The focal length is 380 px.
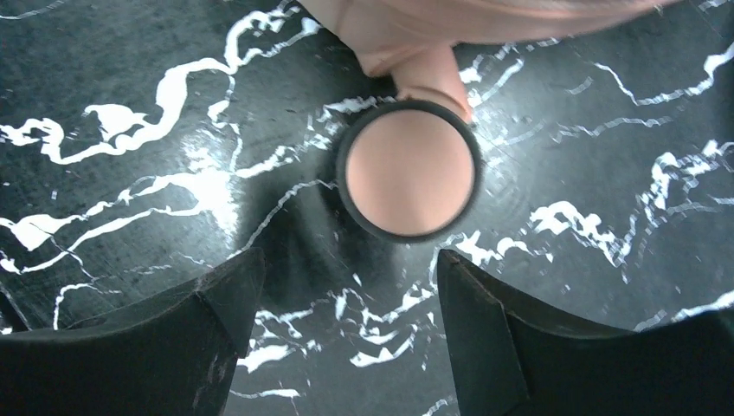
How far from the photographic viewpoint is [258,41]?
17.1 centimetres

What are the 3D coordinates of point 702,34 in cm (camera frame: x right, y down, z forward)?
(18.5, -9.8, 20.6)

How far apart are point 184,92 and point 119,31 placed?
3.6 centimetres

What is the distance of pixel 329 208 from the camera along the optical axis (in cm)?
18.7

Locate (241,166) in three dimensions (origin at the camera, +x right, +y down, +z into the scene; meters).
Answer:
(-0.060, -0.021, 0.178)

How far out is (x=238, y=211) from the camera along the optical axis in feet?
0.592

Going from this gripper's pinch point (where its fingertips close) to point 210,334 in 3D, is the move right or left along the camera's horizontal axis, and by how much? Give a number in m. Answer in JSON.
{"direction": "left", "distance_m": 0.033}

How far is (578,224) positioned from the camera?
21.0cm

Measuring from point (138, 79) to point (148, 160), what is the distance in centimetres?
3.6

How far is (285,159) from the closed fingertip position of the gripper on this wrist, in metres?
0.062

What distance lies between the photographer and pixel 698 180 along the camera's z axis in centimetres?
21.8

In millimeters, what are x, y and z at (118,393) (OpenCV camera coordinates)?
(-42, 30, 62)

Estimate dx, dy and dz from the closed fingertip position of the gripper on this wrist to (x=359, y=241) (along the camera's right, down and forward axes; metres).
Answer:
(0.004, -0.003, 0.043)

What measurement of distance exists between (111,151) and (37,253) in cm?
5.8

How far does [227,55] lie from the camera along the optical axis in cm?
17.0

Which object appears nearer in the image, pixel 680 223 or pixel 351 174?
pixel 351 174

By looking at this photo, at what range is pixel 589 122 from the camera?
0.203m

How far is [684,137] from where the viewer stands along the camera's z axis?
0.213m

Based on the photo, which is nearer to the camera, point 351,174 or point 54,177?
point 351,174

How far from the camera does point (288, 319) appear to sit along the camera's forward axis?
192mm

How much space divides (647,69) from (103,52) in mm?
272

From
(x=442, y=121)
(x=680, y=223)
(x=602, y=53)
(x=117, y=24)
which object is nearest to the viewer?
(x=442, y=121)

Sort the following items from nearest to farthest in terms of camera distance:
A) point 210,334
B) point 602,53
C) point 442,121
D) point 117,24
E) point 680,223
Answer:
1. point 210,334
2. point 442,121
3. point 117,24
4. point 602,53
5. point 680,223

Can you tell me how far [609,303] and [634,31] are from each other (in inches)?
6.01

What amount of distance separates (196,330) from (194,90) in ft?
0.402

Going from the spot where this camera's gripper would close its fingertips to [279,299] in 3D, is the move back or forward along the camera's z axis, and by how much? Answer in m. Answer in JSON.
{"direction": "forward", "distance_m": 0.041}

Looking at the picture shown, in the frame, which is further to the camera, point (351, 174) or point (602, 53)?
point (602, 53)
